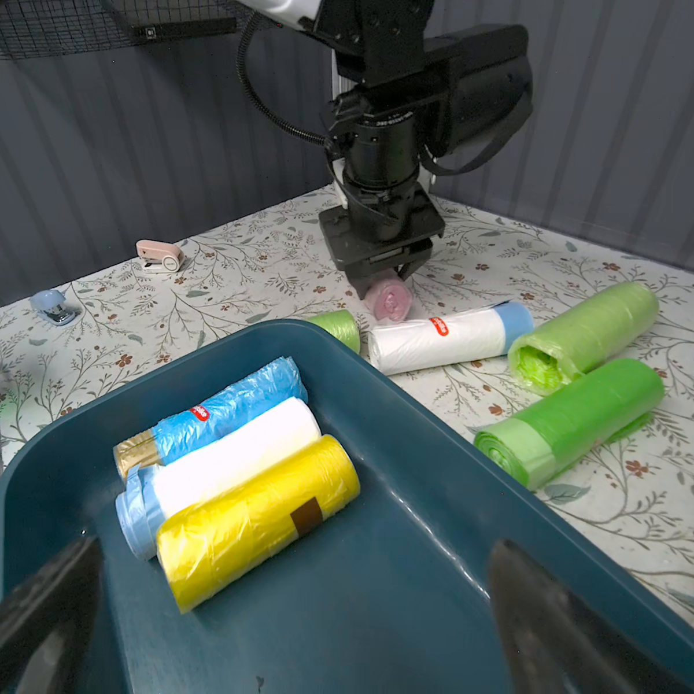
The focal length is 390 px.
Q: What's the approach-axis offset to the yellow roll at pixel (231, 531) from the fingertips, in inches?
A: approximately 3.8 in
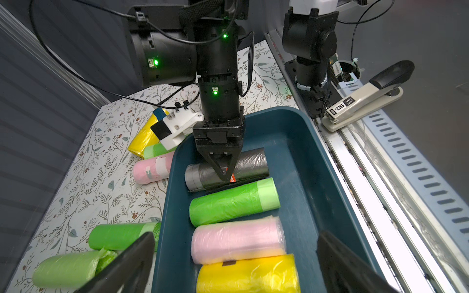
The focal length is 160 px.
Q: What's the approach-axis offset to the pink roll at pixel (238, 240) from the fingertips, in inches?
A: approximately 3.1 in
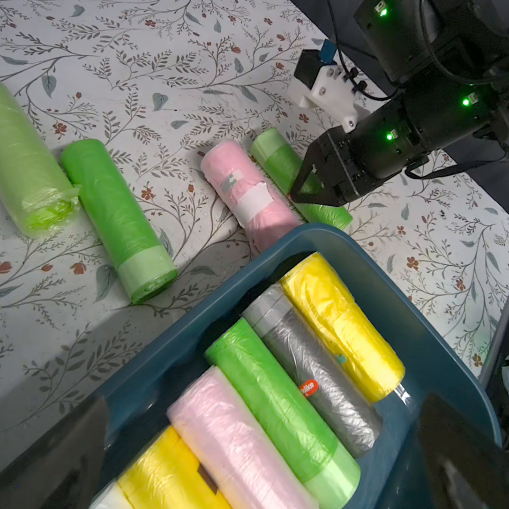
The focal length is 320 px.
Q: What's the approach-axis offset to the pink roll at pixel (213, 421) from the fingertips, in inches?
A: approximately 3.0 in
